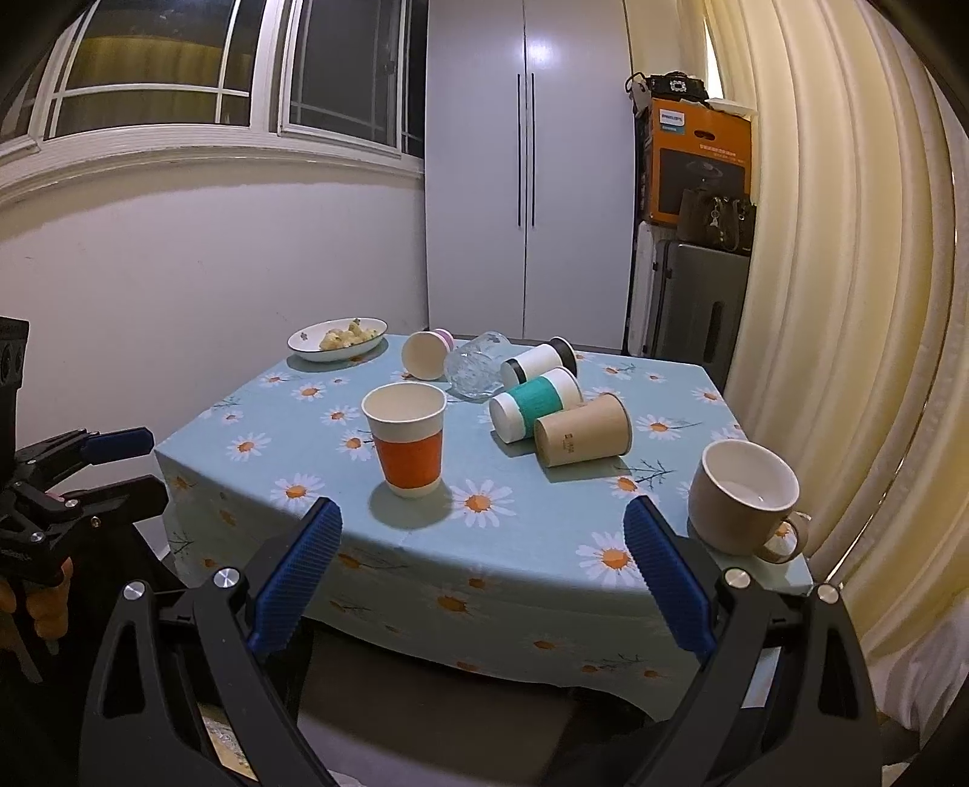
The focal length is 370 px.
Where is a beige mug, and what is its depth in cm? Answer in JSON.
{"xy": [728, 498], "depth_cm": 22.8}
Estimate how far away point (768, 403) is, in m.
0.949
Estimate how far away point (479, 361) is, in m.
0.500
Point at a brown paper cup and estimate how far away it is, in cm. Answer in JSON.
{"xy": [597, 430], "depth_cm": 35.5}
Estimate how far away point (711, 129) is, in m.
0.919
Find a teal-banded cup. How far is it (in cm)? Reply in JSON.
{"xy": [553, 391], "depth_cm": 40.3}
